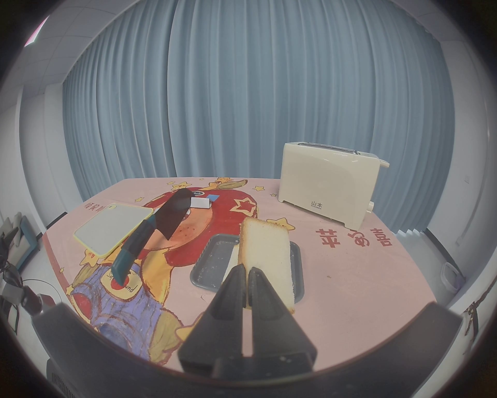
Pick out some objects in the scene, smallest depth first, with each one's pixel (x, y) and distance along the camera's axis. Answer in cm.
1. gray tray: [208, 273], 18.2 cm
2. cream toaster: [338, 184], 24.4 cm
3. black kitchen knife: [167, 218], 24.7 cm
4. white eraser: [196, 202], 34.8 cm

